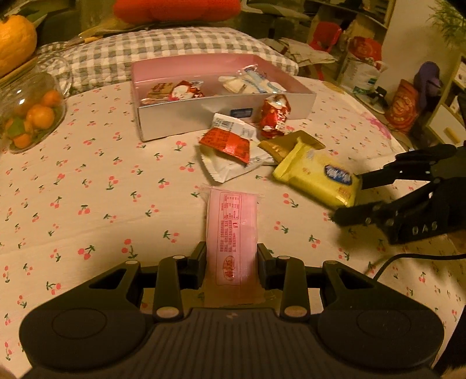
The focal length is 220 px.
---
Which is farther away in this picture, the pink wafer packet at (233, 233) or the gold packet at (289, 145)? The gold packet
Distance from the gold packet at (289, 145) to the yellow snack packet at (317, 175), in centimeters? Approx. 5.3 cm
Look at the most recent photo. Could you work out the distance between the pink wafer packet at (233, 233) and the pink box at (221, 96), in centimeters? Approx. 16.6 cm
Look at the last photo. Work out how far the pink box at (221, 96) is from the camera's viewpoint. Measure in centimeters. Approx. 23.2 cm
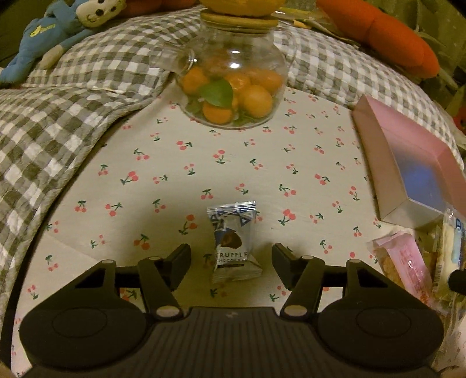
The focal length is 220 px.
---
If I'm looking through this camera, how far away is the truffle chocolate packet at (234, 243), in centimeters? Approx. 15.7 cm
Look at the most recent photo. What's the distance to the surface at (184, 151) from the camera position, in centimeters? Approx. 21.7 cm
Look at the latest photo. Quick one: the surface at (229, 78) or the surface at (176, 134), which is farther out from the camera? The surface at (176, 134)
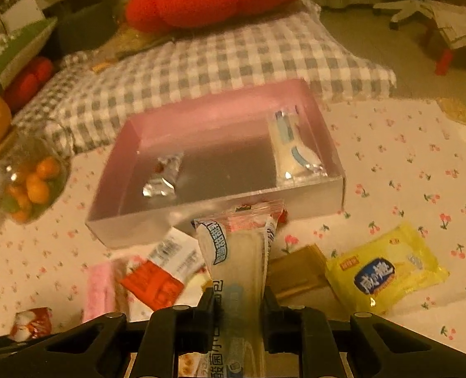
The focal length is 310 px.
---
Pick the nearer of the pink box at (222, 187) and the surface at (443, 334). The surface at (443, 334)
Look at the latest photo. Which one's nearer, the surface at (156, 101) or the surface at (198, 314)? The surface at (198, 314)
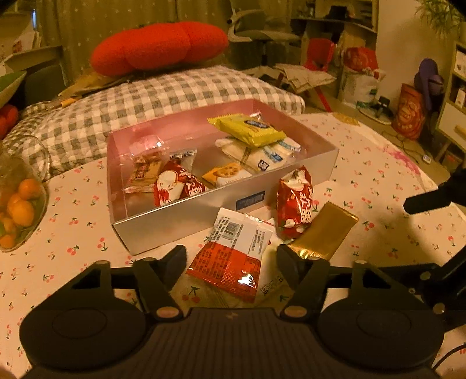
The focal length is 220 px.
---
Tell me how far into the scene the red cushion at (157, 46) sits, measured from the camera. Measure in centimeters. Approx. 34.8 cm
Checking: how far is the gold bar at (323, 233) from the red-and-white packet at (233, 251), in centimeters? Approx. 8.7 cm
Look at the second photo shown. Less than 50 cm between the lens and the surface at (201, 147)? Yep
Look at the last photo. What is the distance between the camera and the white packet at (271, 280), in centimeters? Approx. 15.1 cm
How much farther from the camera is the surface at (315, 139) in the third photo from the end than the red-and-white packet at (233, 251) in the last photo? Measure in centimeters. 9.6 cm
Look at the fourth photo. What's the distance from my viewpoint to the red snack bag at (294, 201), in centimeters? Approx. 18.5 cm
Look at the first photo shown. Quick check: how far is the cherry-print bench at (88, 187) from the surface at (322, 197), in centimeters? Approx. 24.0 cm
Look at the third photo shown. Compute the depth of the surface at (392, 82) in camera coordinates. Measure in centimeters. Approx. 39.4 cm
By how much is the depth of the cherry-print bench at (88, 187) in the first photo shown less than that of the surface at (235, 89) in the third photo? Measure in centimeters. 21.0 cm
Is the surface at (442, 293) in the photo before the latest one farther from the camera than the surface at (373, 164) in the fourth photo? Nope
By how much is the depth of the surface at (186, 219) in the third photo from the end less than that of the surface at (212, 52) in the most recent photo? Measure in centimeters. 27.7 cm
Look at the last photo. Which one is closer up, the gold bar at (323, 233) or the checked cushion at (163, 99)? The gold bar
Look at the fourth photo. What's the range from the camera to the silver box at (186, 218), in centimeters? Approx. 18.8 cm
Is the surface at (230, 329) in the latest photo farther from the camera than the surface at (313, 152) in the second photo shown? Nope
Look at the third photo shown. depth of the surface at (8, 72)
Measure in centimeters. Approx. 56.7 cm
